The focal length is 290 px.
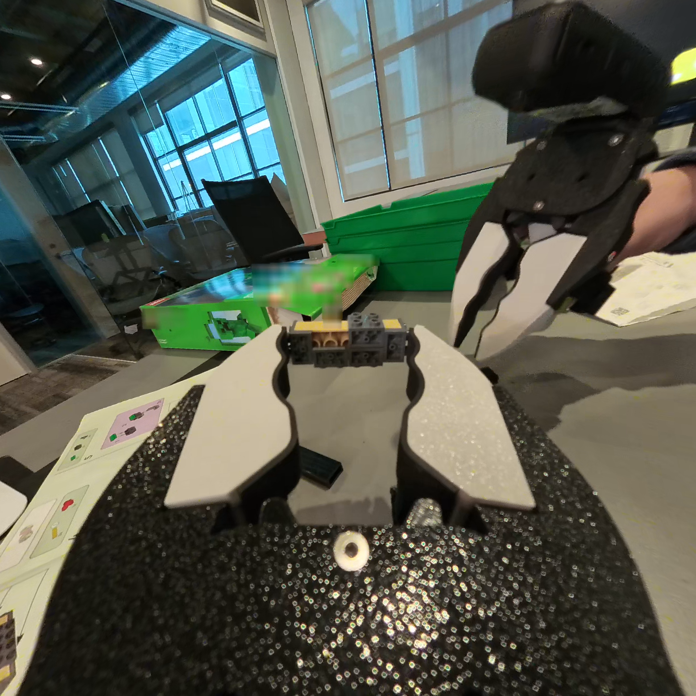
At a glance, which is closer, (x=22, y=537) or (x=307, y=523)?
(x=307, y=523)

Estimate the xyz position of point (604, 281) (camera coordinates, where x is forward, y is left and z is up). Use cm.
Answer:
(18.4, -16.2, 4.2)

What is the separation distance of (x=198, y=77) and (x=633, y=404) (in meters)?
5.612

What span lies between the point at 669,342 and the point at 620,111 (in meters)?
0.198

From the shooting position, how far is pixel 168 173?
15.211ft

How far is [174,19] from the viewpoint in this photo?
242.4 centimetres

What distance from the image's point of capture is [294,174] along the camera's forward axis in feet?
12.945

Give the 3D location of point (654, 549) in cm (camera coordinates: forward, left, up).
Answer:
(12.8, -13.5, -8.8)

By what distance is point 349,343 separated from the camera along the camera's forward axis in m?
0.129

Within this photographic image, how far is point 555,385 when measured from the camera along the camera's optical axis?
0.229 metres

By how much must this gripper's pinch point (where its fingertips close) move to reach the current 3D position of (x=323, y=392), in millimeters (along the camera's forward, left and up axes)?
(141, 24, -53)

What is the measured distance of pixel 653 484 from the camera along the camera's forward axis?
15.2 cm

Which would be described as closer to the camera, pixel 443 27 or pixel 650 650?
pixel 650 650

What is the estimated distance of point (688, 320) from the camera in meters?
0.266

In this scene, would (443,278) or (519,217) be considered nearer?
(519,217)

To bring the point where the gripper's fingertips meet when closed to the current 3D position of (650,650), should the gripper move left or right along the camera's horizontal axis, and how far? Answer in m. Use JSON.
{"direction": "right", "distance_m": 0.044}

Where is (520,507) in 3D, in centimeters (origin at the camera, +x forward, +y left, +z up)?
(6.0, -3.6, -3.3)

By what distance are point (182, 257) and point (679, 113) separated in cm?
427.6

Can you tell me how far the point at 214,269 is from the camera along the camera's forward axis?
11.208 ft

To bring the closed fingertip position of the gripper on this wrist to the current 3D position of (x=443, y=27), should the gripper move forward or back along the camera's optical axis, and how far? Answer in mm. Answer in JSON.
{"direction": "forward", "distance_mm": 2774}

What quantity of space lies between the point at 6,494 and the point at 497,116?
420.3cm

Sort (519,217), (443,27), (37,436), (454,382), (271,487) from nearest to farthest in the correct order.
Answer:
(271,487) → (454,382) → (519,217) → (37,436) → (443,27)

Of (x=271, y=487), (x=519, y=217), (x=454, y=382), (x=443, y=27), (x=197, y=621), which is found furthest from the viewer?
(x=443, y=27)

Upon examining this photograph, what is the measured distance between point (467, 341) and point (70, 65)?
5.682m

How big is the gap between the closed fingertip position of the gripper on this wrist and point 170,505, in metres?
0.101

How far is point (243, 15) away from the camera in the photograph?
9.512 feet

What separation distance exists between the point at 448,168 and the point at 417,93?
2.811 ft
